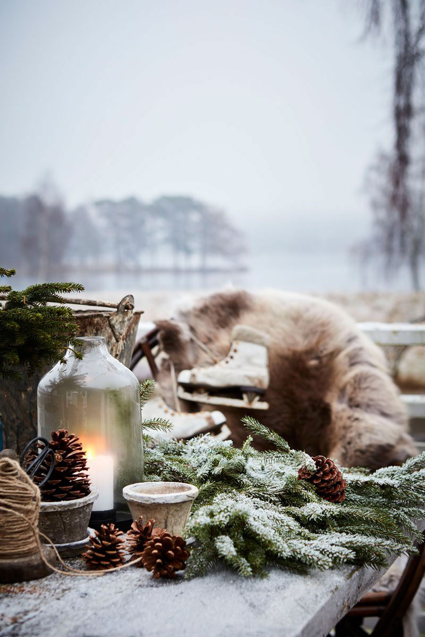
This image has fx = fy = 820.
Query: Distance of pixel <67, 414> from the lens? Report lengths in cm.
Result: About 126.3 cm.
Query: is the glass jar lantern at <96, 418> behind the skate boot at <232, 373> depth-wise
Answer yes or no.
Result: No.
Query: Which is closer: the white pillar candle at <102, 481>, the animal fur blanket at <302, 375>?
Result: The white pillar candle.
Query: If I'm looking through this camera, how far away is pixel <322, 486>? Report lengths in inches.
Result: About 50.2 in.
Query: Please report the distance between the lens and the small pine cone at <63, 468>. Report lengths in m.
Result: About 1.160 m.
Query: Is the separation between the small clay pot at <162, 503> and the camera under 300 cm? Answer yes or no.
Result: Yes.
